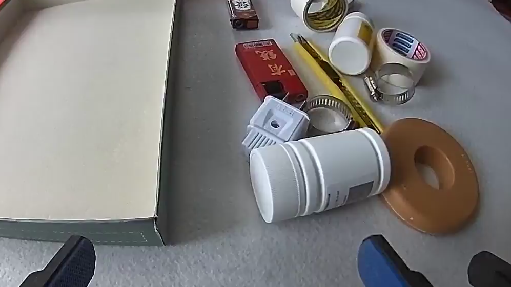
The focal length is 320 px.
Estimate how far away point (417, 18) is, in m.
0.32
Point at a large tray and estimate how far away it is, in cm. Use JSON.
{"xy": [38, 137], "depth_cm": 18.6}
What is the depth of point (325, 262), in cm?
15.1
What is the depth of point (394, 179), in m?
0.16
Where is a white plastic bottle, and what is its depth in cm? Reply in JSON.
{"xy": [314, 174], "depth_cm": 14.1}
